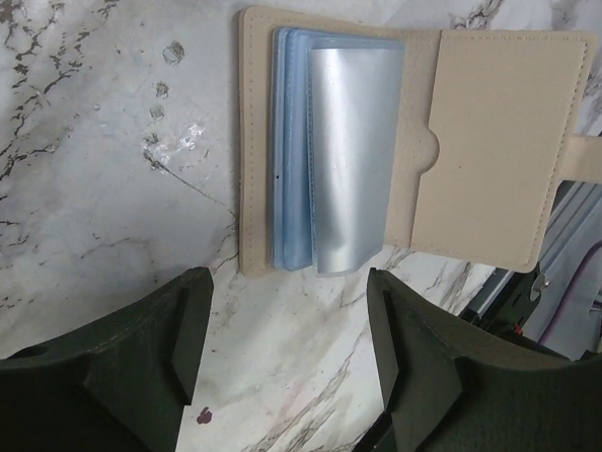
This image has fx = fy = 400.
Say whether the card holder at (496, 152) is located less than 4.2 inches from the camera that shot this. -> nope
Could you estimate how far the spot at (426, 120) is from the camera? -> The distance from the camera to the spot at (426, 120) is 7 inches.
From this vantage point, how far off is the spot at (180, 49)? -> The spot at (180, 49) sits 5 inches from the camera.
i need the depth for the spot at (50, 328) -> The image puts the spot at (50, 328) at a depth of 5 inches.
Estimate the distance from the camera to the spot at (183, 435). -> The distance from the camera to the spot at (183, 435) comes out to 7 inches.
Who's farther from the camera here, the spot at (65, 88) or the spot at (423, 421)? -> Of the spot at (65, 88) and the spot at (423, 421), the more remote from the camera is the spot at (65, 88).
